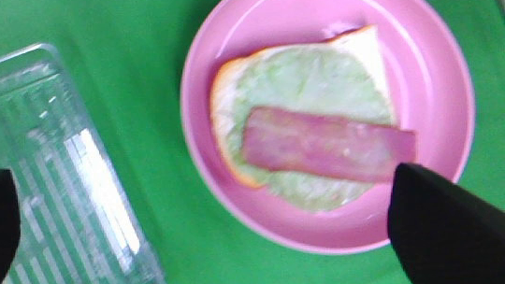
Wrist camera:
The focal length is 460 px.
- If the robot turns its camera a little to the left, does the bread slice at (358,44) move toward the middle of the view?
- no
- If this photo were placed immediately to the left of another photo, would the pink-red bacon strip at (335,147) be closer to the join than to this photo's outer edge?
- yes
